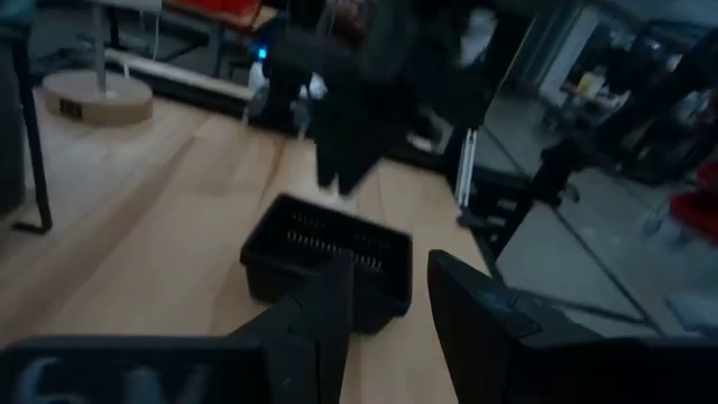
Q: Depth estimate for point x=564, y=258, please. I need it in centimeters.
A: approximately 275.7cm
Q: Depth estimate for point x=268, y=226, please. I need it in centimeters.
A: approximately 38.5cm
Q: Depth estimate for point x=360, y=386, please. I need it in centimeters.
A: approximately 33.5cm
